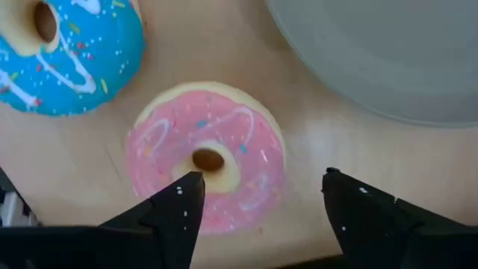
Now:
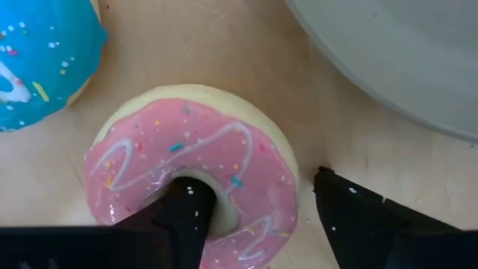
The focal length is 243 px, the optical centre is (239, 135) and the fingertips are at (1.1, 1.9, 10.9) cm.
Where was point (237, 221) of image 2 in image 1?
[241, 179]
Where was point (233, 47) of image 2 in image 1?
[236, 54]
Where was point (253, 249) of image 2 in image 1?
[253, 201]
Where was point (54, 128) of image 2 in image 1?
[95, 119]
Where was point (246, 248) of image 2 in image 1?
[248, 200]
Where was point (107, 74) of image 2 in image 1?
[142, 75]
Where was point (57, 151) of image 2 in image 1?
[95, 137]
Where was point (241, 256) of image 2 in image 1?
[244, 207]
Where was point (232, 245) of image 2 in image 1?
[237, 198]
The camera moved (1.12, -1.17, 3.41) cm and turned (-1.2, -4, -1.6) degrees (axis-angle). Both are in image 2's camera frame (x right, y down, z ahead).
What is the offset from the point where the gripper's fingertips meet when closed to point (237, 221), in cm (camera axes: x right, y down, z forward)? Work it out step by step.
Match in image 1: (241, 179)
Lens distortion: small
Corrected for the turn = (241, 179) rotated by (1.2, 4, 1.6) degrees = (257, 174)
Disparity in y = 174 - 221 = -47 px
Pixels from centre = 174 - 135 = 39 px
Depth = (focal length × move down - pixels from centre × move ahead) / disparity = (243 × (-1.17) - 39 × 3.41) / (-47) = (-284.31 - 132.99) / (-47) = -417.3 / (-47) = 8.9 cm
Right of the camera = (x - centre x) × depth / focal length = (237 - 239) × 8.9 / 243 = -0.1 cm
Down from the camera = (y - centre y) × depth / focal length = (221 - 135) × 8.9 / 243 = 3.1 cm
From the fingertips = (right, down, depth) - fingertips = (-0.1, 3.1, 8.9) - (1.1, 1.9, 10.9) = (-1.2, 1.2, -2.0) cm
Between the fingers? yes
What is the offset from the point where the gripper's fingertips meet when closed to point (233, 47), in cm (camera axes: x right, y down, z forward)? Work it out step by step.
Match in image 1: (236, 54)
Lens distortion: small
Corrected for the turn = (236, 54) rotated by (1.2, 4, 1.6) degrees = (255, 48)
Disparity in x = 255 - 233 = 22 px
Pixels from centre = 255 - 239 = 16 px
Depth = (focal length × move right - pixels from centre × move ahead) / disparity = (243 × 1.12 - 16 × 3.41) / 22 = (272.16 - 54.56) / 22 = 217.6 / 22 = 9.9 cm
Right of the camera = (x - centre x) × depth / focal length = (233 - 239) × 9.9 / 243 = -0.2 cm
Down from the camera = (y - centre y) × depth / focal length = (47 - 135) × 9.9 / 243 = -3.6 cm
From the fingertips = (right, down, depth) - fingertips = (-0.2, -3.6, 9.9) - (1.1, 1.9, 10.9) = (-1.3, -5.5, -1.0) cm
Between the fingers? no
